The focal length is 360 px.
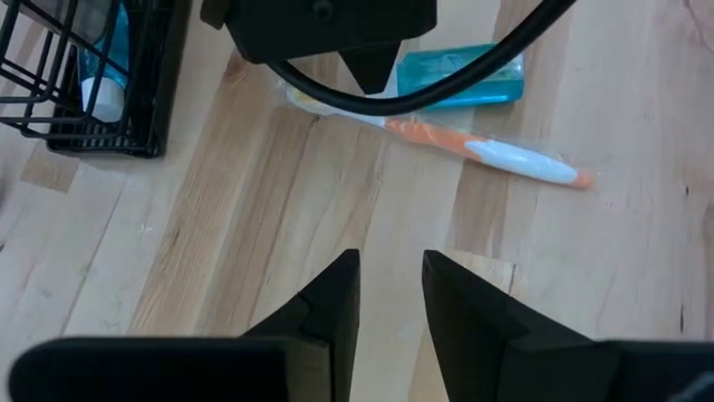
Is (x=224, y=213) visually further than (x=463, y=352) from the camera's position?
Yes

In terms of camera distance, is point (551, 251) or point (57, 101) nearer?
point (551, 251)

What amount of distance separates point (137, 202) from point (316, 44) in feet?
0.688

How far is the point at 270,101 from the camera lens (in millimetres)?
245

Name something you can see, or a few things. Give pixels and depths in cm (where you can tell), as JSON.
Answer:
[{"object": "orange-and-white toothbrush", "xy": [490, 151], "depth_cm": 20.2}, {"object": "tube", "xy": [463, 76]}]

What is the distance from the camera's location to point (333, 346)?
0.200 ft

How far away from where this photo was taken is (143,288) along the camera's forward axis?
22.9 centimetres

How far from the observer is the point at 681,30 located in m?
0.208

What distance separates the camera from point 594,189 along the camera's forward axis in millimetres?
196

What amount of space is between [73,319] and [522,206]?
29.0 centimetres

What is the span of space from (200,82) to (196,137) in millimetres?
43

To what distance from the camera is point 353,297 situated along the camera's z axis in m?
0.083

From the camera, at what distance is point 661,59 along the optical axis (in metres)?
0.206

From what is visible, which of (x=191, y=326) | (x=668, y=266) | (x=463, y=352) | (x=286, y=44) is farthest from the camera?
(x=191, y=326)

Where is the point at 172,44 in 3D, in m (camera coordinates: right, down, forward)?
(-0.132, -0.113, 0.255)

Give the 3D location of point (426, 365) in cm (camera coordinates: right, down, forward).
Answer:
(3.7, 8.7, 19.1)

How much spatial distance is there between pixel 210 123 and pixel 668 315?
0.947ft

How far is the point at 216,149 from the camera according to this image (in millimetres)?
243
